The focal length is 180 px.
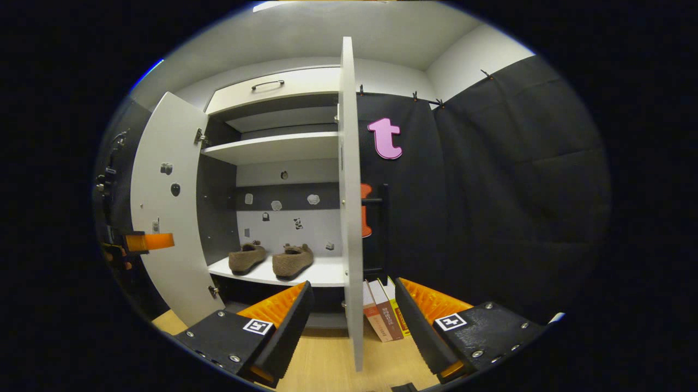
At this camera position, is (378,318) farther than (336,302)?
No

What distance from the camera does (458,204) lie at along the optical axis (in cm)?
90.0

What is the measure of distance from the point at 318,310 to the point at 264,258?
0.314m

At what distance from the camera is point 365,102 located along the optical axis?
3.178 feet

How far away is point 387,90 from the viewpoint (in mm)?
1223

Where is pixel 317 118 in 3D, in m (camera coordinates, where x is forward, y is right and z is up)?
(0.656, -0.139, 0.394)

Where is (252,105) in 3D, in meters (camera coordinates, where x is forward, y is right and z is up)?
(0.459, -0.346, 0.380)

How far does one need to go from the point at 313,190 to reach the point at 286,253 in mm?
315

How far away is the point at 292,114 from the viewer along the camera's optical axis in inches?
23.17

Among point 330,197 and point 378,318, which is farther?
point 330,197

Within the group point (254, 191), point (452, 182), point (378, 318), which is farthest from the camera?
point (452, 182)

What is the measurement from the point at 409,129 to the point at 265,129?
2.740 ft

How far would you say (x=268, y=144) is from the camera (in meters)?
0.479

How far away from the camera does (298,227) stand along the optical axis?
708 mm

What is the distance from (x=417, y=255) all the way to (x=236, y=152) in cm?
105.7

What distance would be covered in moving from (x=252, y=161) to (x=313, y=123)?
0.330 metres

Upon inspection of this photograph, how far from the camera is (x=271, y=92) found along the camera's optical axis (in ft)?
1.433

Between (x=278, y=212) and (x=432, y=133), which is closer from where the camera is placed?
(x=278, y=212)

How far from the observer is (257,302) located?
1.705 feet

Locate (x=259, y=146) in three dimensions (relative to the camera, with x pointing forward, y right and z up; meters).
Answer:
(0.484, -0.293, 0.198)

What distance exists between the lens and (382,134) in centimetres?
95.7

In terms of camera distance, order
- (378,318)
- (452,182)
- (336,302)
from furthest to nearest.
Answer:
(452,182), (336,302), (378,318)

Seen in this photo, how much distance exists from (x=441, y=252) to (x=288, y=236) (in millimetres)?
872
